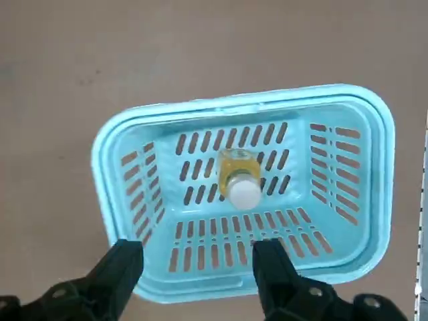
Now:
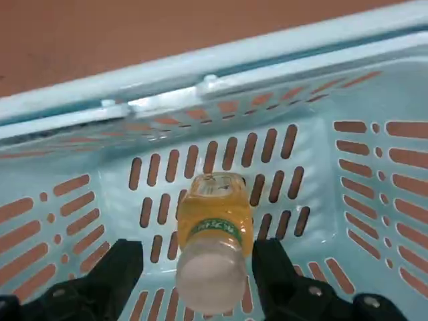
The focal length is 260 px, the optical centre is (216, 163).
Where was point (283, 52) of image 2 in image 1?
[291, 98]
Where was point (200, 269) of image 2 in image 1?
[241, 188]
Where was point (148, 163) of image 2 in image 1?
[190, 138]
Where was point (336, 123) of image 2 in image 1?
[311, 124]
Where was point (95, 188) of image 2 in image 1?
[156, 151]
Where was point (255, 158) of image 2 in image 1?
[259, 141]
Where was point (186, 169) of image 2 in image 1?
[214, 144]
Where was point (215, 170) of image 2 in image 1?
[233, 147]
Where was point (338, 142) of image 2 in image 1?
[311, 135]
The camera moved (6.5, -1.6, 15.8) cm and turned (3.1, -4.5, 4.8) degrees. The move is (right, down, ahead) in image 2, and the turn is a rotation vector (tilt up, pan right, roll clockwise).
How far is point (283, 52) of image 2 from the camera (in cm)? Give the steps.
Match in image 1: (291, 98)
Lens distortion: small
With the camera's turn undone = (291, 98) rotated by (-3.1, 4.5, -4.8) degrees = (307, 104)
Parallax in y = 104 - 52 = 52 px
Pixels from centre = 104 - 163 = -59 px
Depth = (focal length · move down - pixels from centre · move ahead) / parallax = (260 · (-1.6) - (-59) · 15.8) / 52 = (-416 - (-932.2)) / 52 = 516.2 / 52 = 9.9 cm
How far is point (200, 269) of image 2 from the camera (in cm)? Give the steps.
Match in image 1: (241, 188)
Lens distortion: small
With the camera's turn undone = (241, 188) rotated by (-3.1, 4.5, -4.8) degrees = (265, 200)
Parallax in y = 200 - 269 = -69 px
Pixels from centre = 200 - 163 = 37 px
Depth = (focal length · move down - pixels from centre · move ahead) / parallax = (260 · (-1.6) - 37 · 15.8) / (-69) = (-416 - 584.6) / (-69) = -1000.6 / (-69) = 14.5 cm
